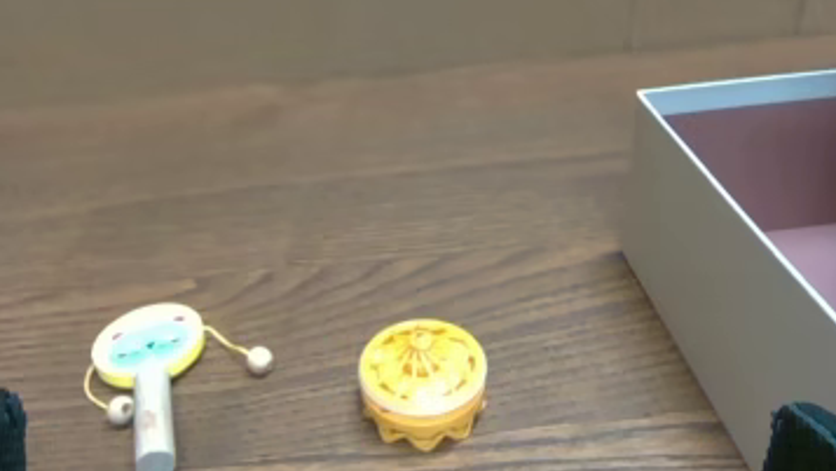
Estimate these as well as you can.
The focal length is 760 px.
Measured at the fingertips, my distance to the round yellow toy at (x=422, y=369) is 8.5 in.
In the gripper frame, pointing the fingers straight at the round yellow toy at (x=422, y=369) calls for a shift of 0.4 in to the right and 5.4 in down.
